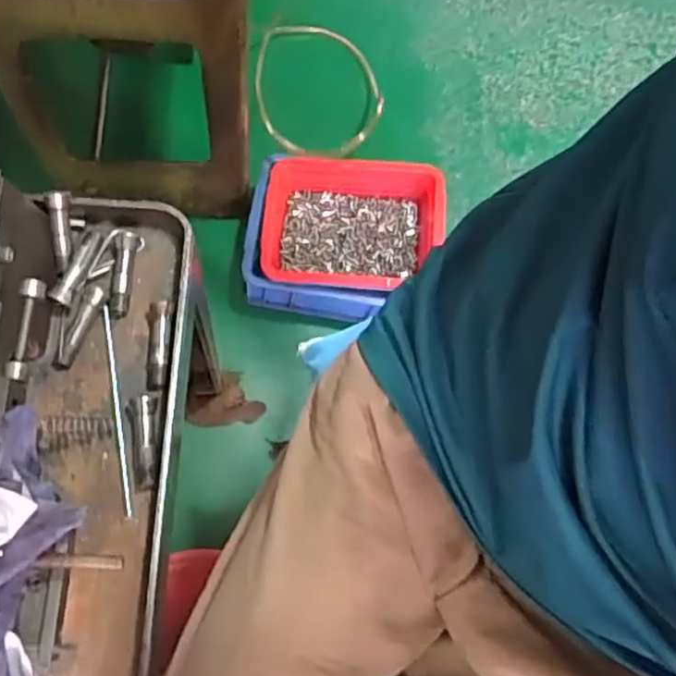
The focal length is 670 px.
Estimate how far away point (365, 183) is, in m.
1.17
